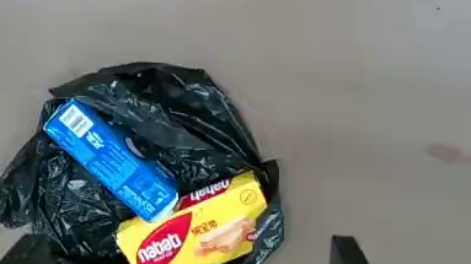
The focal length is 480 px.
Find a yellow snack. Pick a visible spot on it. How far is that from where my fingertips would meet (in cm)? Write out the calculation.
Where the fingertips would meet: pixel (192, 243), depth ~ 15.6 cm
Yellow snack: pixel (210, 229), depth ~ 62.1 cm
Ahead = object depth - fingertip depth = 62.1 - 15.6 = 46.5 cm
Right of the fingertips ~ 0.0 cm
Down from the fingertips ~ 13.2 cm
Total distance = sqrt(ahead**2 + right**2 + down**2) = sqrt(46.5**2 + 0.0**2 + 13.2**2) = 48.3 cm
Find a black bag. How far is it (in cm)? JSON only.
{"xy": [178, 93], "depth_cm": 58.9}
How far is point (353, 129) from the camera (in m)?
0.63
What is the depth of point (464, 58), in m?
0.61
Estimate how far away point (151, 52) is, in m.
0.61
